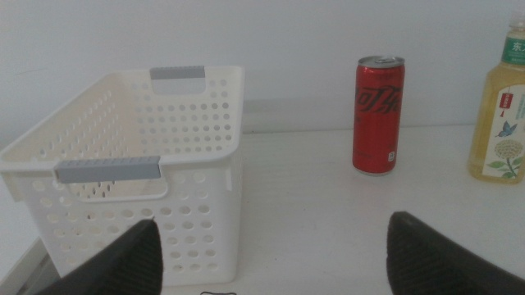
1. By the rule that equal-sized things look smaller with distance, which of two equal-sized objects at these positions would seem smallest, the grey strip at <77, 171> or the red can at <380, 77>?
the red can
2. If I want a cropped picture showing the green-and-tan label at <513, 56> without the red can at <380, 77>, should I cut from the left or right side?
left
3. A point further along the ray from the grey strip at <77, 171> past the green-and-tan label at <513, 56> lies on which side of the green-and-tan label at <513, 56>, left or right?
right
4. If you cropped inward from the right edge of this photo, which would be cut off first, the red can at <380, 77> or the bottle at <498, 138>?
the bottle
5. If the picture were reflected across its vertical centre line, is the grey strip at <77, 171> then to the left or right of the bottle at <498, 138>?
right
